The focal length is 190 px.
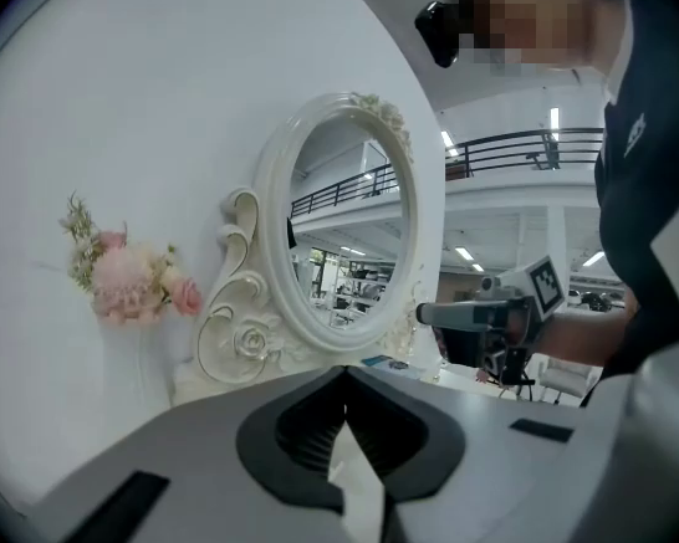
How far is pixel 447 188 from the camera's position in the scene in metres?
2.639

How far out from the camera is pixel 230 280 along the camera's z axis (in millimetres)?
256

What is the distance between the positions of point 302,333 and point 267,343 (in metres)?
0.070

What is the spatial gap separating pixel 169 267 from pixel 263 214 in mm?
151

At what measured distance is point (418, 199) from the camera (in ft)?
1.957

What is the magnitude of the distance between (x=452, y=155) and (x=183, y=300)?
4.108 metres

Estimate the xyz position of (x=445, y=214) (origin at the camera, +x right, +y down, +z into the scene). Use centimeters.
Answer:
(178.3, -97.3, 284.3)

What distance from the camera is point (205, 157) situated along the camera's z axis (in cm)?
22.4

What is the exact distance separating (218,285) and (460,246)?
16.506 ft

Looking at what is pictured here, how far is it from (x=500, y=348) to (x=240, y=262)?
0.377 m

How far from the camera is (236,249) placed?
0.859ft

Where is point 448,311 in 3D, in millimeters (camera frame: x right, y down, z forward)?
(121, 44, 189)

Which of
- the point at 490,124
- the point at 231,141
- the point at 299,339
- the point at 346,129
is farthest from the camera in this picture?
the point at 490,124

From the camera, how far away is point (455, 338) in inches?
8.40

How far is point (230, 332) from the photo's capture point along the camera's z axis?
10.18 inches

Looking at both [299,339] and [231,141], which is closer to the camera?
[231,141]

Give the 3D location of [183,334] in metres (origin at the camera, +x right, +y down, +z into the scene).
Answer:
(-0.224, 0.090, 0.217)

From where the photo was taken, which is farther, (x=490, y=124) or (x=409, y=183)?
(x=490, y=124)

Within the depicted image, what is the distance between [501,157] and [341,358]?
396.1 centimetres

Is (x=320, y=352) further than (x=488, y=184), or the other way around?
(x=488, y=184)

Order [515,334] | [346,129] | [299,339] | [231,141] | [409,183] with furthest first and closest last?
[409,183] > [346,129] > [299,339] > [231,141] > [515,334]

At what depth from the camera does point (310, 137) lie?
0.343 meters

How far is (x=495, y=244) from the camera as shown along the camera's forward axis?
360.1 centimetres
